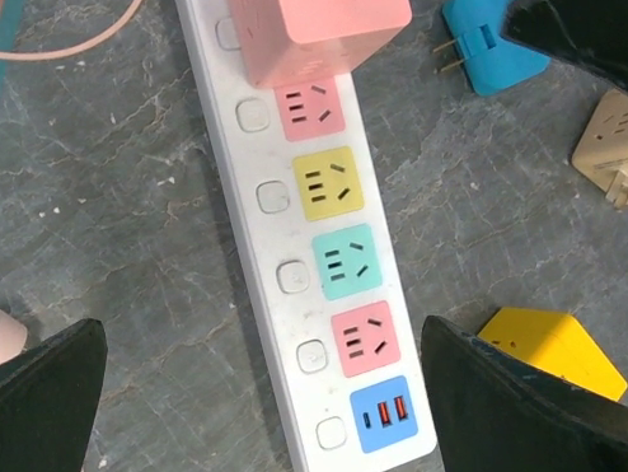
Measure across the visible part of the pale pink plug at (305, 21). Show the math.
Real span ≈ 8.1 cm
Edges: (234, 21), (408, 21)
Span in pixels = 408 − 234 = 174 px
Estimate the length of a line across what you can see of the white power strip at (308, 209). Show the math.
Real span ≈ 8.0 cm
Edges: (233, 228), (378, 192)
Span in pixels = √((378 − 233)² + (228 − 192)²) = 149 px
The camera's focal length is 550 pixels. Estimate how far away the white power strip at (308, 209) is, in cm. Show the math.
Depth = focal length × real span ÷ span in pixels = 550 × 8.0 ÷ 149 = 29.5 cm
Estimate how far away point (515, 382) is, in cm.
9.8
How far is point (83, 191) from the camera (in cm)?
28.4
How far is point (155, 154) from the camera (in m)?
0.293
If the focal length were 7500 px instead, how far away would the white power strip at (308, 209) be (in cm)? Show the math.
Depth = focal length × real span ÷ span in pixels = 7500 × 8.0 ÷ 149 = 402.7 cm
